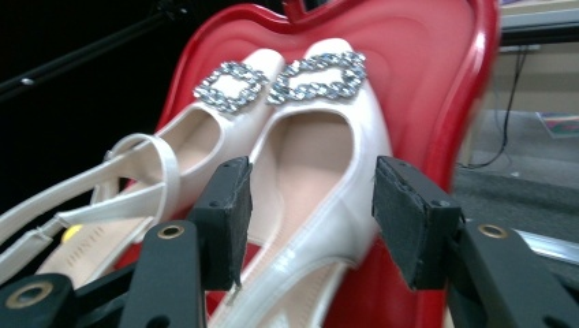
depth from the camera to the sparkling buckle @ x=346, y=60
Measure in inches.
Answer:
7.3 in
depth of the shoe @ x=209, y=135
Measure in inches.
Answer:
9.3 in
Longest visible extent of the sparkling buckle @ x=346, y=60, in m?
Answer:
0.058 m
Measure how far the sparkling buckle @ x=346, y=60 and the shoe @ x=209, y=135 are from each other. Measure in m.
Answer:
0.120 m
